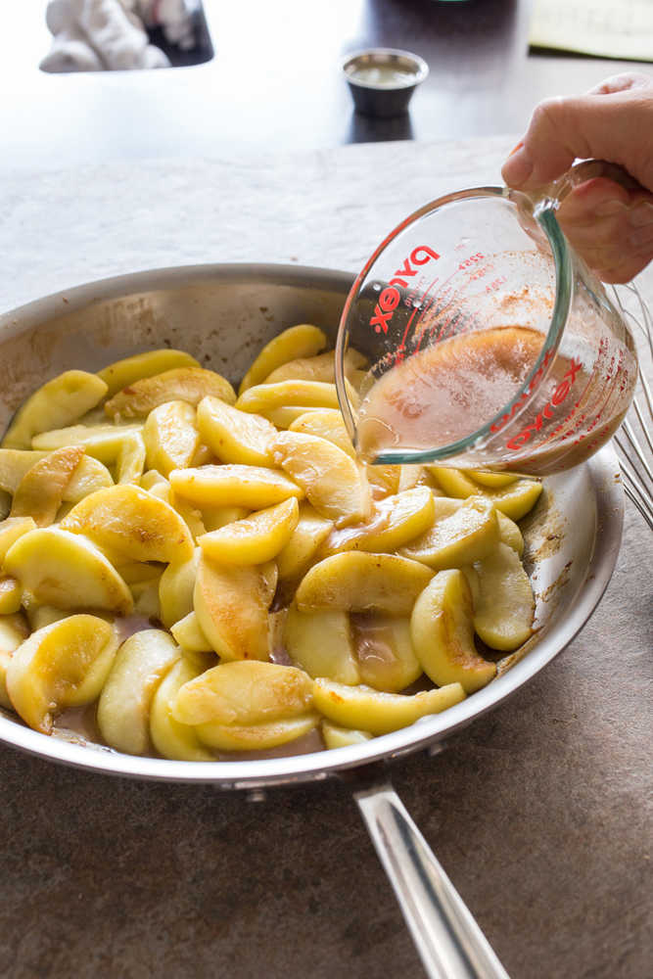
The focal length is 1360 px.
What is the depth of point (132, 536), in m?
0.61
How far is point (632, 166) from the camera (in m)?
0.57
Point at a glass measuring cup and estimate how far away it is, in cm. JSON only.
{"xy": [486, 340], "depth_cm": 58.6}
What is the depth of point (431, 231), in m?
0.60
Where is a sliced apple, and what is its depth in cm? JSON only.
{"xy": [380, 705], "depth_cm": 54.8}
